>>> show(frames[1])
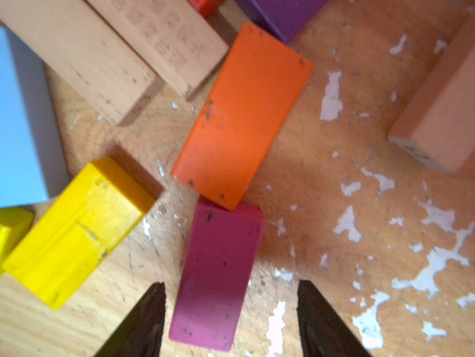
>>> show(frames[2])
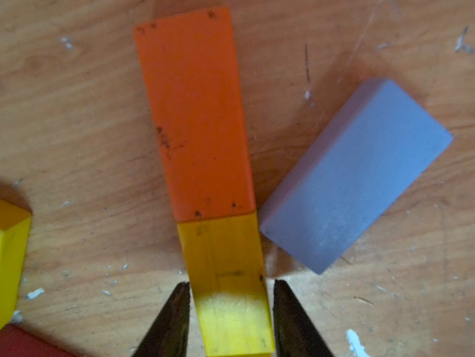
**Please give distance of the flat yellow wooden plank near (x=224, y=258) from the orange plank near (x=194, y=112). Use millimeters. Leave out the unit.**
50

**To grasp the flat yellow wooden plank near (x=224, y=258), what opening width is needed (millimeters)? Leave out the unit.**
28

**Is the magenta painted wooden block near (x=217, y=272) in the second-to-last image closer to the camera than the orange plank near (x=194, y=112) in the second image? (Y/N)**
N

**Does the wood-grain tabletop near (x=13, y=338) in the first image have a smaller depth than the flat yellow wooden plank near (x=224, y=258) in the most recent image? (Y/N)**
N

